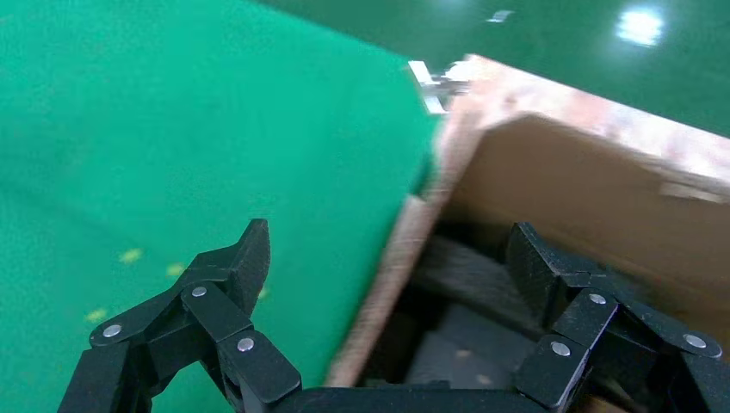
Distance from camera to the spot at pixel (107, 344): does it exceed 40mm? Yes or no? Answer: Yes.
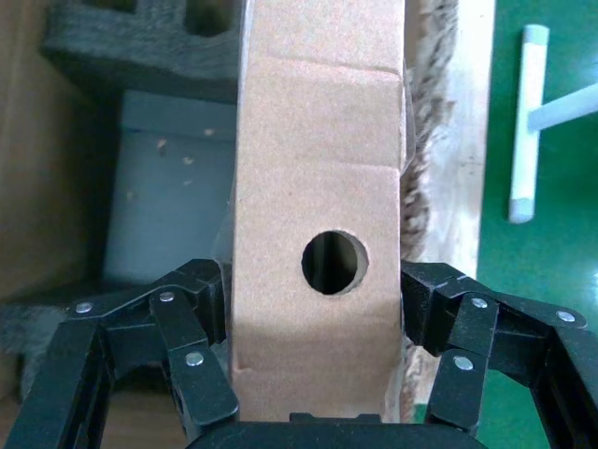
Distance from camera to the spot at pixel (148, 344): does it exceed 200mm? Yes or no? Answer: No.
